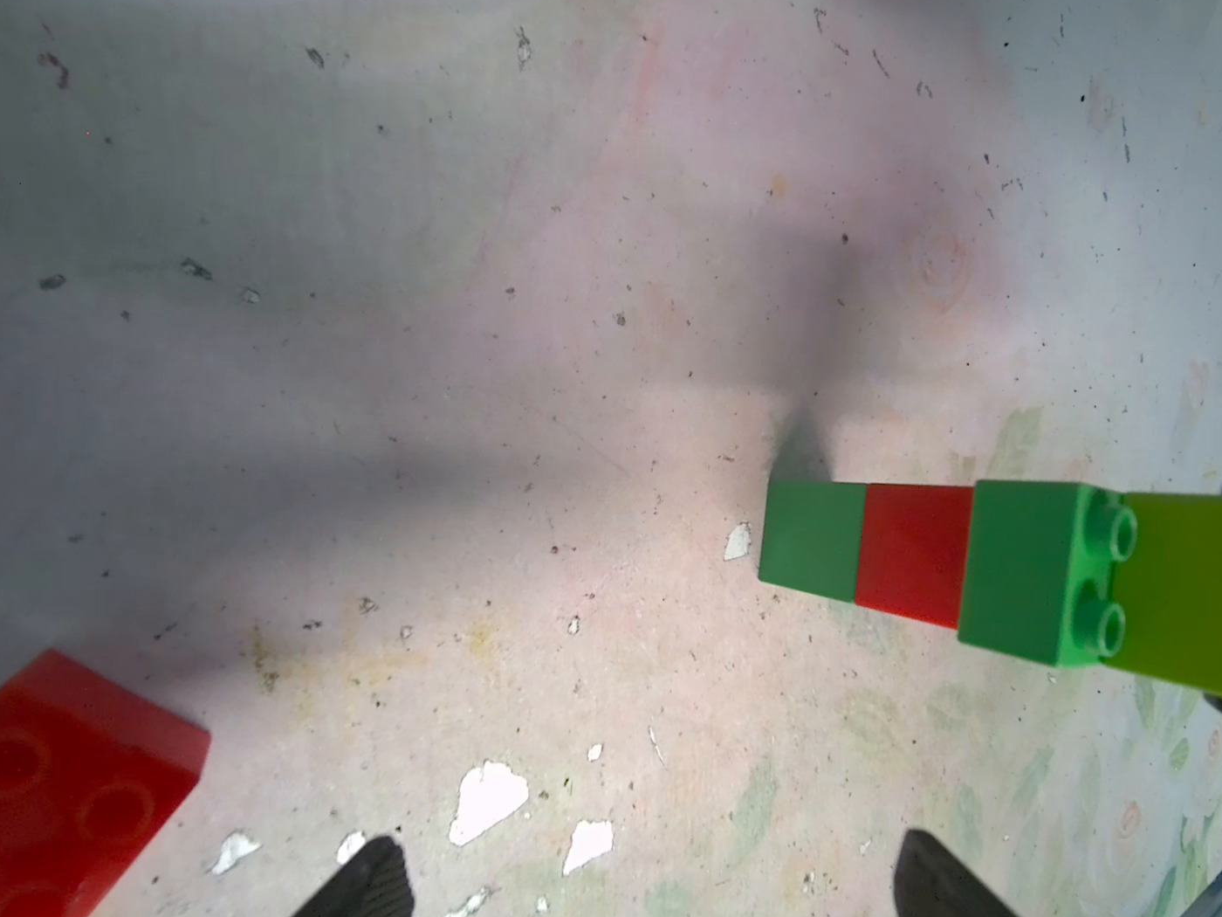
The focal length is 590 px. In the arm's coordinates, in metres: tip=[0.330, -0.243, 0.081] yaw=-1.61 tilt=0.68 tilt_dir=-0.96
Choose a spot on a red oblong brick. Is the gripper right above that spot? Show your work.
Red oblong brick: at (10, 810)
Going straight down, the gripper lands at: (508, 700)
Error right in the image ≈ -0.086 m
Error up in the image ≈ 0.008 m (as if seen from straight overhead; perspective puts the point's pixel below the landing spot)
Image right, in the arm's axes = (cos(yaw), sin(yaw)) = (cos(-1.61), sin(-1.61)) = (-0.039, -0.999)
Image up, in the arm's axes = (-sin(yaw), cos(yaw)) = (0.999, -0.039)
Move = error right · image right + error up · image up = -0.086 · (-0.039, -0.999) + 0.008 · (0.999, -0.039) = (0.011, 0.086) m
Goal = tip + move = (0.330, -0.243) + (0.011, 0.086) = (0.341, -0.157) m
Distance to move = √(0.011² + 0.086²) = 0.087 m
Lined up (within 0.02 m)? 0.087 ≥ 0.02, so no
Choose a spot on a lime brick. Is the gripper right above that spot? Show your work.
Lime brick: at (1179, 596)
Going straight down, the gripper lands at: (508, 700)
Error right in the image ≈ 0.091 m
Error up in the image ≈ 0.034 m
Image right, in the arm's axes = (cos(yaw), sin(yaw)) = (cos(-1.61), sin(-1.61)) = (-0.039, -0.999)
Image up, in the arm's axes = (-sin(yaw), cos(yaw)) = (0.999, -0.039)
Move = error right · image right + error up · image up = 0.091 · (-0.039, -0.999) + 0.034 · (0.999, -0.039) = (0.030, -0.092) m
Goal = tip + move = (0.330, -0.243) + (0.030, -0.092) = (0.360, -0.335) m
Distance to move = √(0.030² + (-0.092)²) = 0.097 m
Lined up (within 0.02 m)? 0.097 ≥ 0.02, so no
